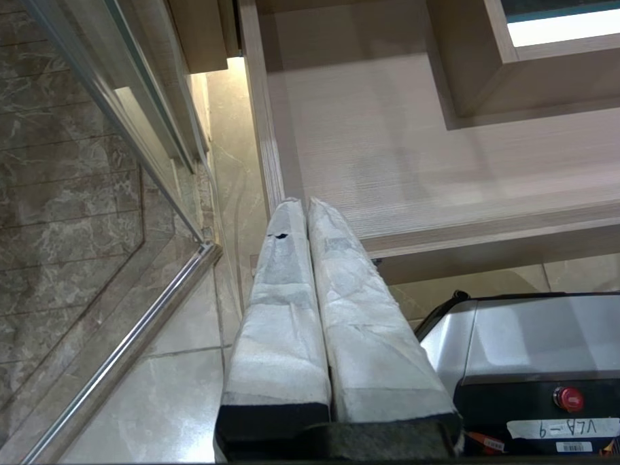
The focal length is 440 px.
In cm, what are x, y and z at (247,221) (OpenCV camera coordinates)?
(-10.5, -1.9, 71.0)

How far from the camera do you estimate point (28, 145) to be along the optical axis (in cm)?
68.5

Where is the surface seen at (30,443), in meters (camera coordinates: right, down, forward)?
(-0.390, 0.296, 0.574)

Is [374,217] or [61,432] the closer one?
[374,217]

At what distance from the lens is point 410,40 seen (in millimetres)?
556

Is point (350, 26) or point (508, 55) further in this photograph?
point (350, 26)

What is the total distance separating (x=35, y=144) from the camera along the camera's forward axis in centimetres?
68.7

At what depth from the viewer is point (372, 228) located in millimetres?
499

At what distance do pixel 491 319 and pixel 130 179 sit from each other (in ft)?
1.817

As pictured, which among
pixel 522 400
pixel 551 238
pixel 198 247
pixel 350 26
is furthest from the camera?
pixel 198 247

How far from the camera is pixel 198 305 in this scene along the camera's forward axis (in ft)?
2.179

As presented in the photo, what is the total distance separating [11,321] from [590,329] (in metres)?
0.747

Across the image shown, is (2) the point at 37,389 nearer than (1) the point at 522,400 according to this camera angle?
No

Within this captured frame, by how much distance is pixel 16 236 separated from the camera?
64.3cm

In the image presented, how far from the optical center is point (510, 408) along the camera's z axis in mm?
469

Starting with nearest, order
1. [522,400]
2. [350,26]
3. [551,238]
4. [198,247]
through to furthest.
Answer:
[551,238]
[522,400]
[350,26]
[198,247]

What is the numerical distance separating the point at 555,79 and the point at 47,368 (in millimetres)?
740

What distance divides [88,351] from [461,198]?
0.546 metres

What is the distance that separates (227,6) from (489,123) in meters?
0.333

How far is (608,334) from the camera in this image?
0.494m

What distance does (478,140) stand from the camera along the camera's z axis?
54.0cm

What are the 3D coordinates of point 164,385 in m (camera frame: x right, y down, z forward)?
(-0.214, 0.225, 0.626)

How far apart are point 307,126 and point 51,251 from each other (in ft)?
1.455
